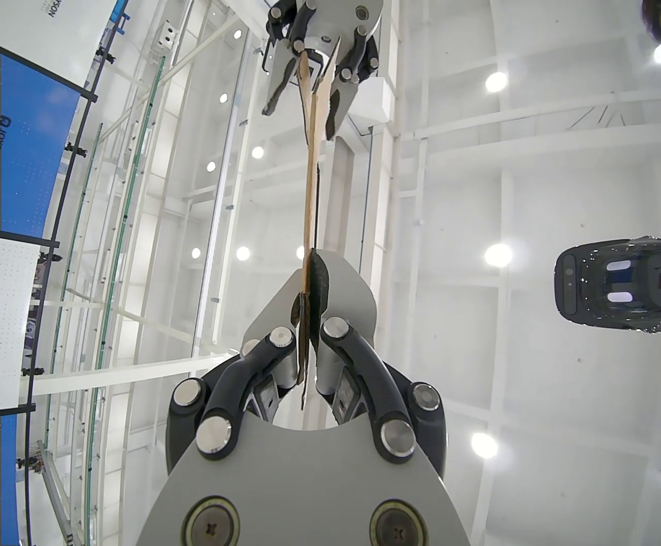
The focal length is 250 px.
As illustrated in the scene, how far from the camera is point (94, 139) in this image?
4.400 m

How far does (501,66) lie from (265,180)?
369.1cm

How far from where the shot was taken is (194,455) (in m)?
0.055

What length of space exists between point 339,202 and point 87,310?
5.140 meters

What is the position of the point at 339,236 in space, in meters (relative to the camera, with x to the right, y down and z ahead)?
(0.378, -0.474, 3.807)

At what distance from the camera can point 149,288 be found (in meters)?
4.687

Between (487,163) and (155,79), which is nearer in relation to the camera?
(487,163)

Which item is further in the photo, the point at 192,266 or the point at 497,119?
the point at 192,266

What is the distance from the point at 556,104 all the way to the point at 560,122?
20.1cm

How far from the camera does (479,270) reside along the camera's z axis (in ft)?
10.080

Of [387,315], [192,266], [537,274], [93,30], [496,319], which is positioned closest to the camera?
[93,30]

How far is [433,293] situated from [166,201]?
4.903 meters

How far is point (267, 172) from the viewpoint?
430.8cm

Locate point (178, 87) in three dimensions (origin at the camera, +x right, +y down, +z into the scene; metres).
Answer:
(-2.622, -3.524, 4.729)

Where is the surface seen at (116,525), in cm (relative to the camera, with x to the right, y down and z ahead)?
(-381.9, 505.7, 449.3)

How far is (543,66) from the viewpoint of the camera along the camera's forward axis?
2503 mm

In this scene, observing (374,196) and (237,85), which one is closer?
(374,196)

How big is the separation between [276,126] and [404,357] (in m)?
4.291

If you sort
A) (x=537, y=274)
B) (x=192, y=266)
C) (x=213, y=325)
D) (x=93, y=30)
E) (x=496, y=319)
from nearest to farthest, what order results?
(x=93, y=30)
(x=537, y=274)
(x=496, y=319)
(x=213, y=325)
(x=192, y=266)

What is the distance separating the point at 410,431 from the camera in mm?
57

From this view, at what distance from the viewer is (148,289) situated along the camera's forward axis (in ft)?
15.343

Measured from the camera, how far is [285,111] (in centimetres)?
411.4

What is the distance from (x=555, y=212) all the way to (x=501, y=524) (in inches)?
158.52
